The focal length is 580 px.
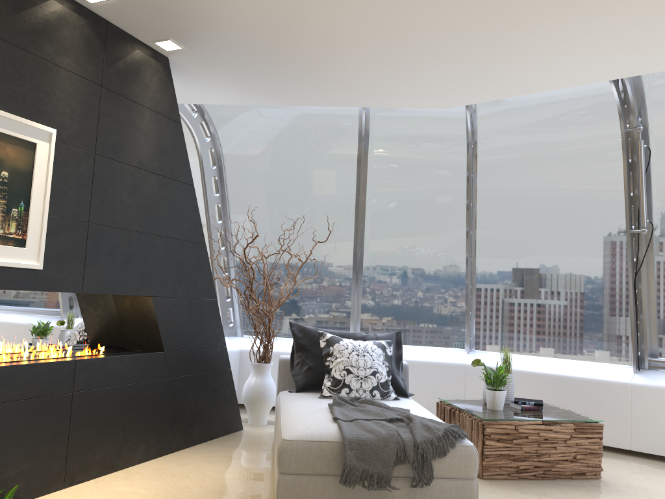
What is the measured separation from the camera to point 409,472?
10.7 ft

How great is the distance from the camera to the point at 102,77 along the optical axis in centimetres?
365

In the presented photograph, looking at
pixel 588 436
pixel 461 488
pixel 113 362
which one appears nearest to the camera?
pixel 461 488

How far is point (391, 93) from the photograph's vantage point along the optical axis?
467 cm

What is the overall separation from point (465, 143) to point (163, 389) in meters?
3.82

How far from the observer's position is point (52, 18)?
10.8 feet

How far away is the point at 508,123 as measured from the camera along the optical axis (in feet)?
18.6

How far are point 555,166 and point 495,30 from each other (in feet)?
7.96

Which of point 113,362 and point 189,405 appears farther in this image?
point 189,405

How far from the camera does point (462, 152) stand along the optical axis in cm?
605

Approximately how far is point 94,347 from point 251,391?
186 centimetres

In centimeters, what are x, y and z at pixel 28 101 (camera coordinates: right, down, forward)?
(-167, -81, 317)

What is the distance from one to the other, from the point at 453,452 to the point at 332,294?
11.0ft

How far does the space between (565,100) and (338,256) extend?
9.12 feet

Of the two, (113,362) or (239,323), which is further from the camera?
(239,323)

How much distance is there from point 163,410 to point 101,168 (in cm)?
180

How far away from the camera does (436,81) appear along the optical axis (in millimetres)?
4383

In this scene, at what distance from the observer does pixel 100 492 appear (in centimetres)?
340

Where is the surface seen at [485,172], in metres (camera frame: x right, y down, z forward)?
(1.60, -0.81, 6.02)

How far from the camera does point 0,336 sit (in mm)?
3437

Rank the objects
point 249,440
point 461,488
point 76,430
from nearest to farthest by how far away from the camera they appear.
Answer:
point 461,488
point 76,430
point 249,440

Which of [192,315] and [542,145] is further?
[542,145]

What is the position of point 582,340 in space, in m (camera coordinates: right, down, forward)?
(2.49, 0.90, 5.75)
